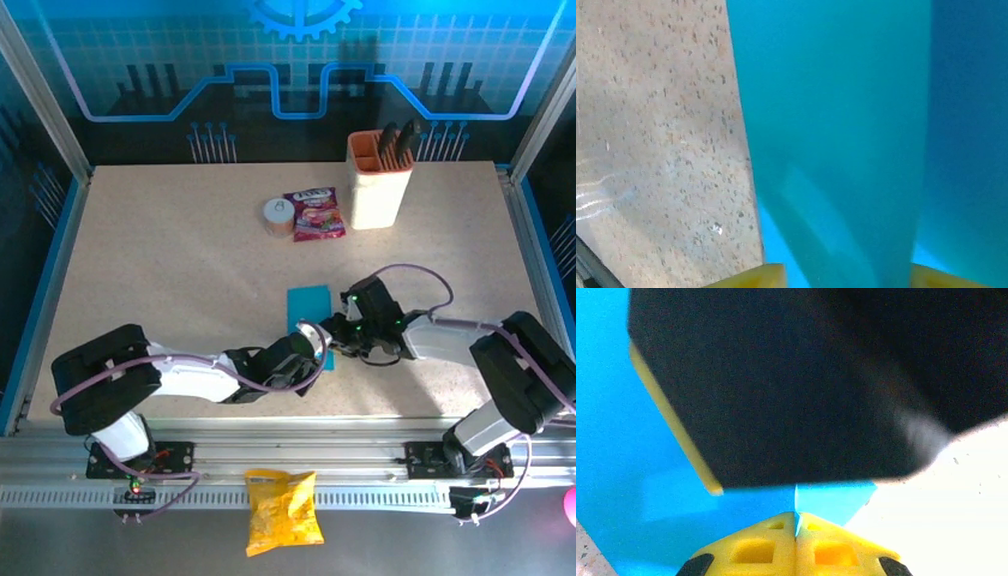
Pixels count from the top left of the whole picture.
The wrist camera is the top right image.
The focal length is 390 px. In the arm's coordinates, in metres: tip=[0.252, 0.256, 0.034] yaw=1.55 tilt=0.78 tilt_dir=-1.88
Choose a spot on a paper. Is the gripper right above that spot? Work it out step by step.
Paper: pixel (843, 94)
Spot straight below the gripper: (899, 244)
Offset right in the image ≈ -0.020 m
Offset up in the image ≈ 0.041 m
Image right, in the arm's axes = (cos(yaw), sin(yaw)) = (cos(1.55), sin(1.55)) = (0.021, 1.000)
Image up, in the arm's axes = (-sin(yaw), cos(yaw)) = (-1.000, 0.021)
Move = offset right × image right + offset up × image up = -0.020 × (0.021, 1.000) + 0.041 × (-1.000, 0.021) = (-0.041, -0.019) m
Target = tip + move = (0.252, 0.256) + (-0.041, -0.019) = (0.211, 0.237) m
Length of the move = √((-0.041)² + (-0.019)²) = 0.045 m
Lined up (within 0.02 m)? 0.045 ≥ 0.02, so no
